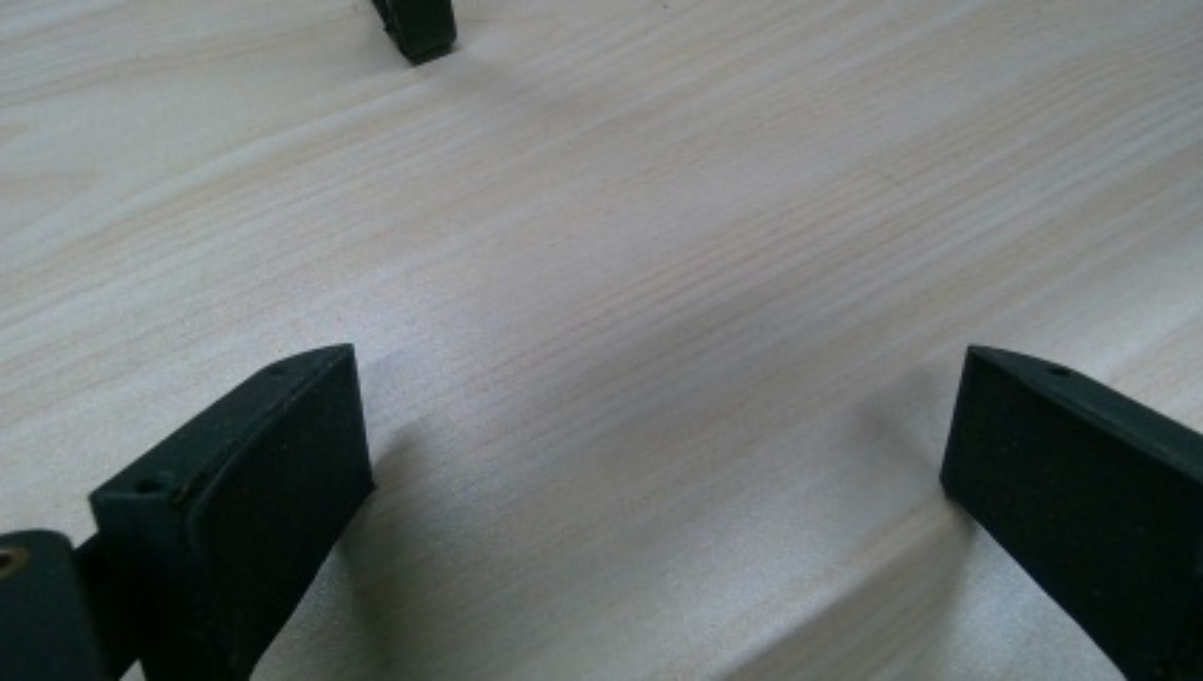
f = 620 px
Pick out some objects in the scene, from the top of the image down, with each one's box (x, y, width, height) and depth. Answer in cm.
- black plastic object: [942, 346, 261, 335], 6.8 cm
- black plastic object: [0, 346, 372, 335], 6.1 cm

